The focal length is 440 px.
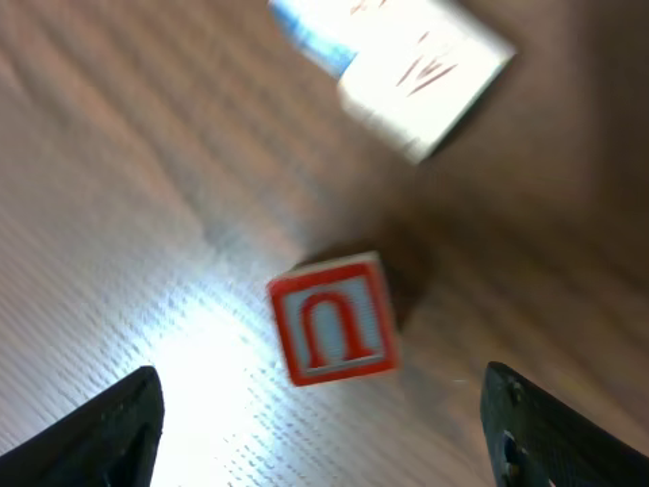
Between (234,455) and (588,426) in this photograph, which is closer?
(588,426)

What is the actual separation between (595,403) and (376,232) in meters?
0.09

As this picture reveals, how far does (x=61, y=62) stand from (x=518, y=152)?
0.522 feet

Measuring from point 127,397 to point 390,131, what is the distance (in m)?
0.10

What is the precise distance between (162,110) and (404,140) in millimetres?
84

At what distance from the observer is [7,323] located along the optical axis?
0.528ft

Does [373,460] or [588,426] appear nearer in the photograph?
[588,426]

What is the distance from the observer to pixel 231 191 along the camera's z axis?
0.15 meters

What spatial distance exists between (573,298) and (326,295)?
80mm

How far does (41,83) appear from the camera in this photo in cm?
15.5

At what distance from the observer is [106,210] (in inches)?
6.06

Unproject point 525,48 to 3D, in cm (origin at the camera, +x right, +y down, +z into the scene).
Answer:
(6.1, -6.0, 13.5)

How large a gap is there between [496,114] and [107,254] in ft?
0.46

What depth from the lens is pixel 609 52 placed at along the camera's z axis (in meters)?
0.13

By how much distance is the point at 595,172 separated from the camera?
134mm

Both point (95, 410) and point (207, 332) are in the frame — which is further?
point (207, 332)

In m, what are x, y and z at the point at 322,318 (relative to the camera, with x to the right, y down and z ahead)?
(-0.001, 0.020, 0.115)

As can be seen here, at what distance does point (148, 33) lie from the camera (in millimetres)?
149

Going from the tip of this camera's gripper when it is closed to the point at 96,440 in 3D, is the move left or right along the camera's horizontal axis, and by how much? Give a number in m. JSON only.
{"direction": "left", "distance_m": 0.033}

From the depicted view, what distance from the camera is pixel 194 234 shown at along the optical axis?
15.0 cm

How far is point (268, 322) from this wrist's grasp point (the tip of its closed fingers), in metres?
0.06

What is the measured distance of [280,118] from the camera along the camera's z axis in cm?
14.5

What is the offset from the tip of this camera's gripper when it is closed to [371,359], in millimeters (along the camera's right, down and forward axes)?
(15, -5, 19)

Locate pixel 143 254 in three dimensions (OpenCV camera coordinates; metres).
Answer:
(-0.064, 0.004, 0.153)

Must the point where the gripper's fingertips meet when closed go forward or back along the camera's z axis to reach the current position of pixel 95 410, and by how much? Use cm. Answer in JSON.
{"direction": "back", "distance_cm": 2.4}
